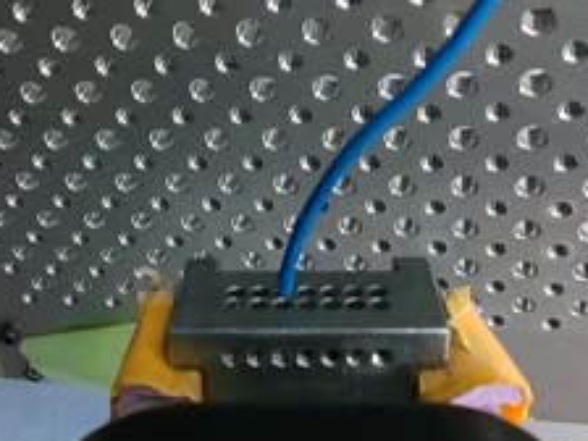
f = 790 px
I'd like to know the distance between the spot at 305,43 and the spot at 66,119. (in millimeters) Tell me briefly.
About 94 mm.
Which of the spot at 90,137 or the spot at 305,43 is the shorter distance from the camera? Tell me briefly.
That would be the spot at 305,43.
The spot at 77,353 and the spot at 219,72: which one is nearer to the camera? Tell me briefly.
The spot at 219,72 is closest.
